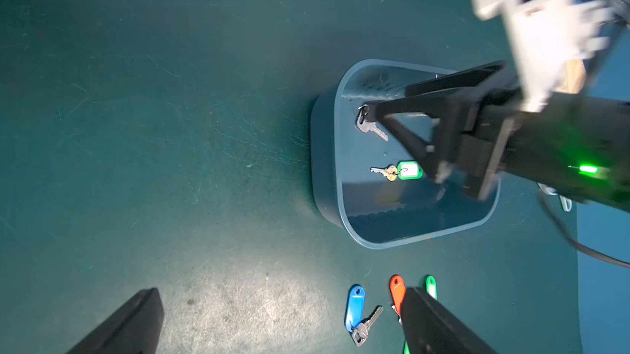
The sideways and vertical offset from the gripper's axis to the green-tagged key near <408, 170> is 16.4 cm right and 9.3 cm down.
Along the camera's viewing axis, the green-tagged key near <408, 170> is 33.1 cm out.
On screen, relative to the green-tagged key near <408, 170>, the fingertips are lower.
